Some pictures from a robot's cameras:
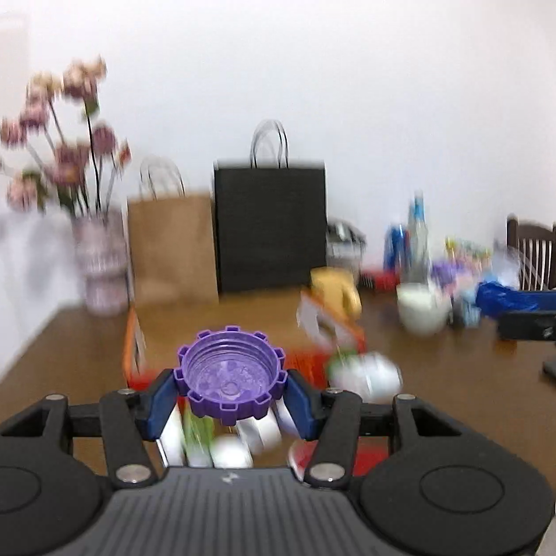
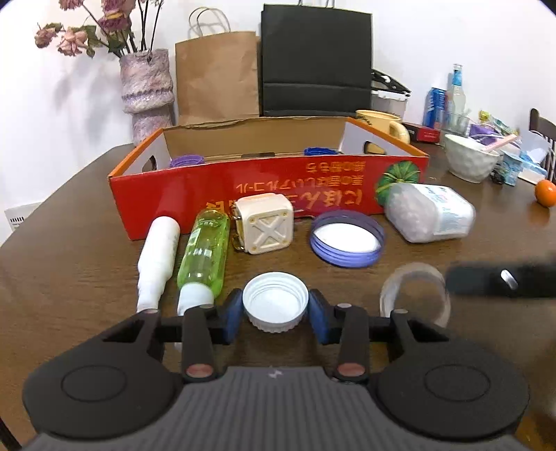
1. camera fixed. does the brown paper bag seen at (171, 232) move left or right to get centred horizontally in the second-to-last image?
right
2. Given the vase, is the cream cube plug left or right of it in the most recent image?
right
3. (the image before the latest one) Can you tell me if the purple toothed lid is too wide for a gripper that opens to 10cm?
no
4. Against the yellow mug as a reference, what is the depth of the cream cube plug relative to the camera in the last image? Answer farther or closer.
closer
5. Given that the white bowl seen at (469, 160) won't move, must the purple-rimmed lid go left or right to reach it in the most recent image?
right
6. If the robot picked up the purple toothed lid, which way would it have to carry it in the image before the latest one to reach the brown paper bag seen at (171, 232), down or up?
up
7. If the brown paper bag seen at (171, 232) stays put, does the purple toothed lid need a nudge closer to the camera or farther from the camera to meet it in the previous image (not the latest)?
farther
